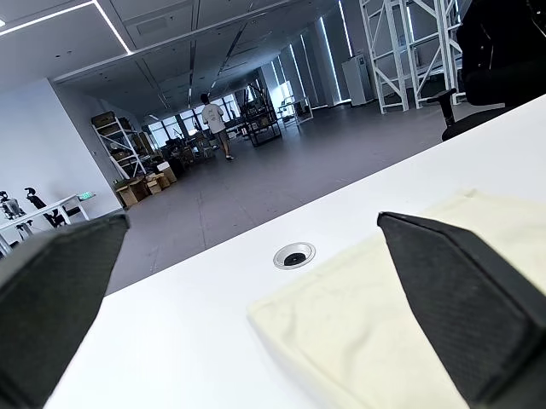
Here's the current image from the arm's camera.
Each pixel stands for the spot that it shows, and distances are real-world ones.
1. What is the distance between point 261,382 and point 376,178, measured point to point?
About 20 inches
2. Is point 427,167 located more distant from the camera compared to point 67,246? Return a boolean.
True
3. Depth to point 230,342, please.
About 11 inches
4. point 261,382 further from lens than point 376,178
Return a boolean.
False
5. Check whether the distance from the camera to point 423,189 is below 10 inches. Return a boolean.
False
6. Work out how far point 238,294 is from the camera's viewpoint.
About 14 inches
